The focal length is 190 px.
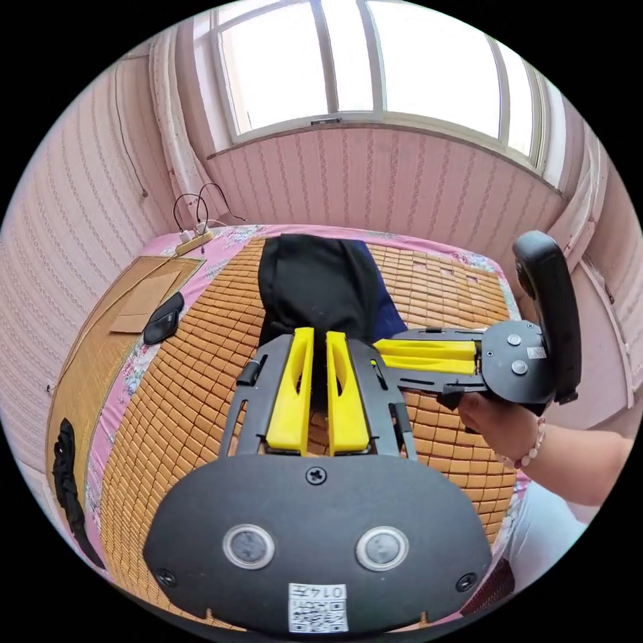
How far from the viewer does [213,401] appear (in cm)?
36.7

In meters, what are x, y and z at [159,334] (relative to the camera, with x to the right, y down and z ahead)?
(-0.542, 0.022, 0.479)

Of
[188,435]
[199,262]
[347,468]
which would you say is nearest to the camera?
[347,468]

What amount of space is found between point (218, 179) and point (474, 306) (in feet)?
6.467

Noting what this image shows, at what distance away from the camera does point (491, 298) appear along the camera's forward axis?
0.471 m

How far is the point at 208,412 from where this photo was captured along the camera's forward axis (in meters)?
0.354

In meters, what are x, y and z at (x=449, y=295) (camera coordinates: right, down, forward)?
(0.378, -0.097, 0.490)

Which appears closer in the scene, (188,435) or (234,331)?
(188,435)

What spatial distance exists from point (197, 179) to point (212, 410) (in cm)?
178.0

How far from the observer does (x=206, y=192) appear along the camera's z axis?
46.98 inches

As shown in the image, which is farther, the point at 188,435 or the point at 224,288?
the point at 224,288

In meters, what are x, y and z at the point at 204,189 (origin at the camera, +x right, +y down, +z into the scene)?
(-1.029, -1.195, 1.166)

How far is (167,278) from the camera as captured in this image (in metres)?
0.687

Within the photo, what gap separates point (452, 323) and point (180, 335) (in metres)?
0.788

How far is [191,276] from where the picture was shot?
0.657 metres

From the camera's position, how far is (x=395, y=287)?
520mm

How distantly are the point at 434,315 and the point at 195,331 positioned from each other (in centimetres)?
68.0

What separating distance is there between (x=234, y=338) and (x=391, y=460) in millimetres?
485

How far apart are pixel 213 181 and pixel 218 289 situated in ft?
4.757

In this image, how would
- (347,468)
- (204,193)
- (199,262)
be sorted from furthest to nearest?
1. (204,193)
2. (199,262)
3. (347,468)

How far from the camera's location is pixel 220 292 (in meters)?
0.575

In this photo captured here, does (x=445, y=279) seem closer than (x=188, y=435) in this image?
No

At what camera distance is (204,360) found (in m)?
0.430
